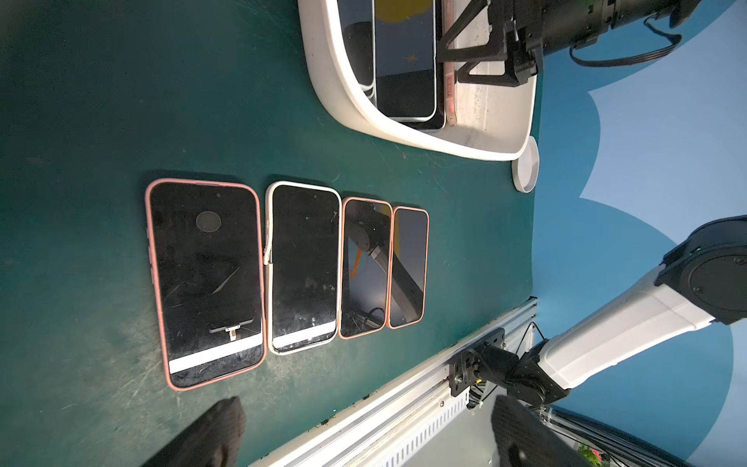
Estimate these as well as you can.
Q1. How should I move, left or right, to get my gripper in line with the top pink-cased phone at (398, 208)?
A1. right

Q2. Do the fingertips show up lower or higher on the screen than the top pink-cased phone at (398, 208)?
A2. lower

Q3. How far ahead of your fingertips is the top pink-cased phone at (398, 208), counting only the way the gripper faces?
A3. roughly 25.7 cm

